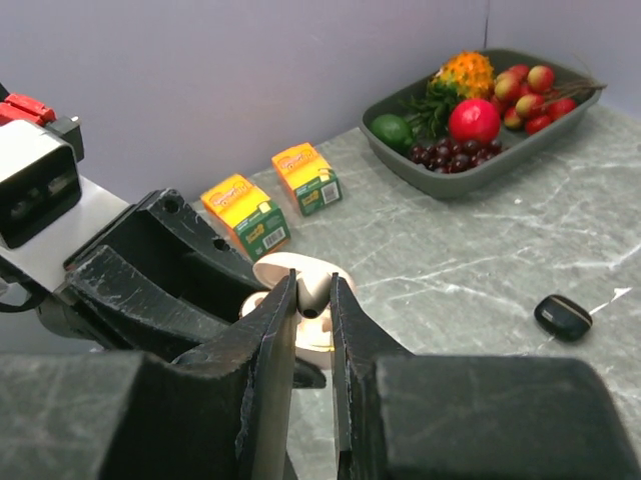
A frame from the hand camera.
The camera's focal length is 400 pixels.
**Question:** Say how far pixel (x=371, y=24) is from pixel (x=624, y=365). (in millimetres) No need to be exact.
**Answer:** 629mm

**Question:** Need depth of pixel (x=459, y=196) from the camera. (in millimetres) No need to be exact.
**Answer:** 597mm

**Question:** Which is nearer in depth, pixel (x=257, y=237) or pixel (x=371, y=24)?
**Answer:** pixel (x=257, y=237)

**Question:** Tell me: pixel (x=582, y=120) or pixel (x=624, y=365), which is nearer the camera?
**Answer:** pixel (x=624, y=365)

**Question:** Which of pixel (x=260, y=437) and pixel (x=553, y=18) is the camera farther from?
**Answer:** pixel (x=553, y=18)

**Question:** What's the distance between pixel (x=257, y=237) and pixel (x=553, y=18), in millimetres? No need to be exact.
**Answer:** 635mm

